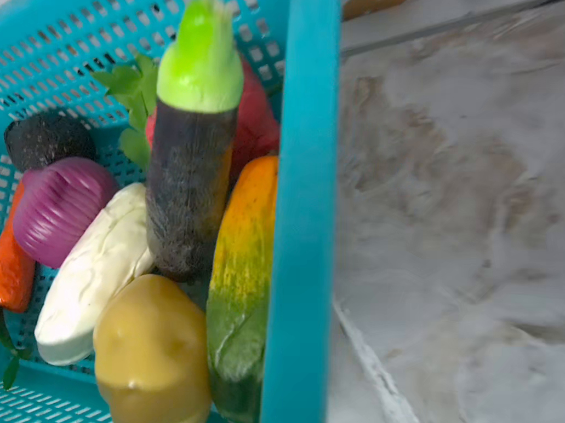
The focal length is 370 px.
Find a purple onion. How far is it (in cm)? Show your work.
Position in the image: (70, 190)
Edges: (22, 247), (88, 160)
Size in pixels = √((88 - 22)² + (247 - 160)²) = 109 px
Physical size ≈ 7.0 cm
Depth = focal length · physical size / size in pixels = 370 · 7.0 / 109 = 23.8 cm
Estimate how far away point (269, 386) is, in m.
0.10
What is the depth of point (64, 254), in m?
0.24
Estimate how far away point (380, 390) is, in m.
0.17
